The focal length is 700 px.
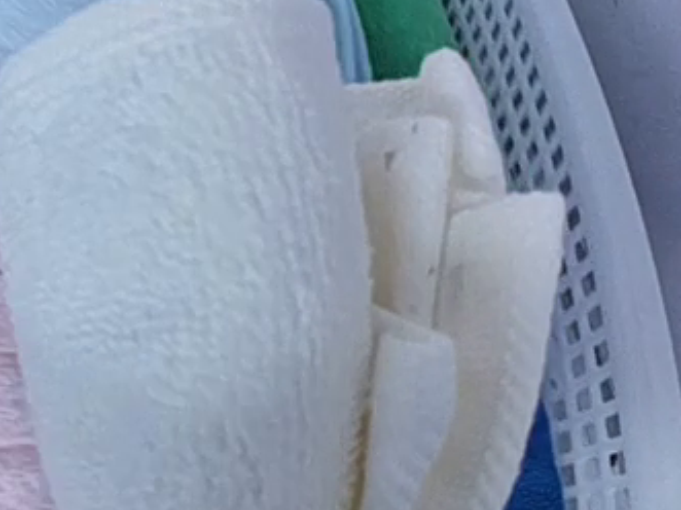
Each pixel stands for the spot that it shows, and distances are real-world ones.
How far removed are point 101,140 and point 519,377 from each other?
56mm

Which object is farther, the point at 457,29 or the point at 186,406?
the point at 457,29

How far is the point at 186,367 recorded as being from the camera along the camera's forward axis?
0.206ft

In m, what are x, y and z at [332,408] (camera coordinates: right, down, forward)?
(-0.001, 0.015, 0.067)

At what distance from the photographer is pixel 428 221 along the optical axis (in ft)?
0.290

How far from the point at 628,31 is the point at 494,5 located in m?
0.051

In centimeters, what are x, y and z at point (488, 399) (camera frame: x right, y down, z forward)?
(1.9, 1.8, 8.4)

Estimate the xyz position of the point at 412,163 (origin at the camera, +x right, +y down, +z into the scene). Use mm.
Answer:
(9, -12, 91)

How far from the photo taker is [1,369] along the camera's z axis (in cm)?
15.2

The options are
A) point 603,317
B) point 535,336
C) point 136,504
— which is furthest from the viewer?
point 603,317

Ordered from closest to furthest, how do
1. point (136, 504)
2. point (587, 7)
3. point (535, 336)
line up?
1. point (136, 504)
2. point (535, 336)
3. point (587, 7)

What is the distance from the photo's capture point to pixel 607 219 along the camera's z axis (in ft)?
0.609

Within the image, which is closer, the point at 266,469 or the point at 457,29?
the point at 266,469

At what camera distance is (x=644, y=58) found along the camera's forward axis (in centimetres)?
23.0

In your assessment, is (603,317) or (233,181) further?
(603,317)

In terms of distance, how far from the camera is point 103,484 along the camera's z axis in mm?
63

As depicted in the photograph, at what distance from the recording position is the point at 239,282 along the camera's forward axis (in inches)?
2.51

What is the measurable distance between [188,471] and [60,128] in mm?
37

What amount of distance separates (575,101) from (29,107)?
170 mm

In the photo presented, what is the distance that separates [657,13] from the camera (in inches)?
8.29

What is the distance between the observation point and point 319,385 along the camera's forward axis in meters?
0.066

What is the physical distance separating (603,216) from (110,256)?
0.510ft
